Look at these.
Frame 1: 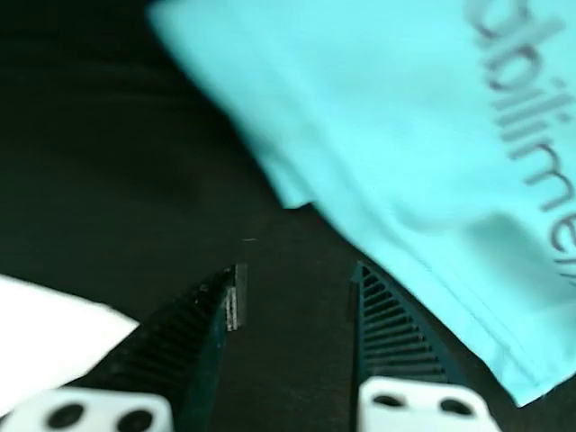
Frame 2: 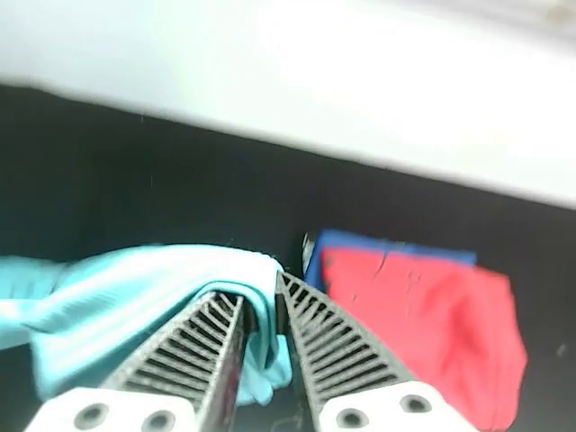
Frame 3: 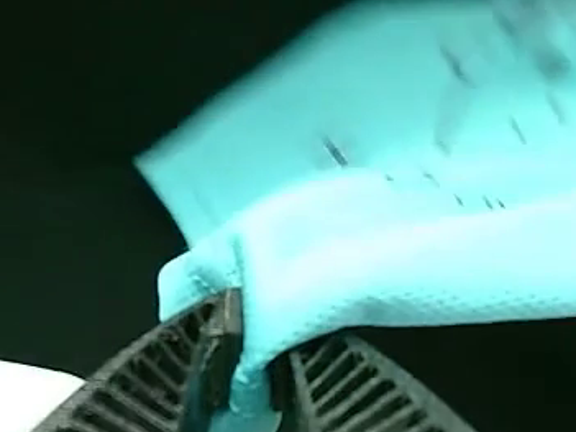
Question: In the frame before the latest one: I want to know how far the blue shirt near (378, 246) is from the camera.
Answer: approximately 407 millimeters

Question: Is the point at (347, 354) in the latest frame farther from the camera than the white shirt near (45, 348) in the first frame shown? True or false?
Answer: false

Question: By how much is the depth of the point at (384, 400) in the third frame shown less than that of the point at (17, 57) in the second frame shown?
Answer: 403 millimeters

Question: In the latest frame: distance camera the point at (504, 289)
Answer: approximately 134 millimeters

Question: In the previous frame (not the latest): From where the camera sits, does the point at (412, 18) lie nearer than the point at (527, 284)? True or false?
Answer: true

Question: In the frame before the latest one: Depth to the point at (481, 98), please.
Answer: approximately 470 millimeters

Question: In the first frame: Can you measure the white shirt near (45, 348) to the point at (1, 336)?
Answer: approximately 20 millimeters

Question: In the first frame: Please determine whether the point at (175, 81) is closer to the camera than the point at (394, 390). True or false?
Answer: false

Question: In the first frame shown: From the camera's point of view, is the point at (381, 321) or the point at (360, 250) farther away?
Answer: the point at (360, 250)

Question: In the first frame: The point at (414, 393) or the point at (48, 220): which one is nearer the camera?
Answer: the point at (414, 393)

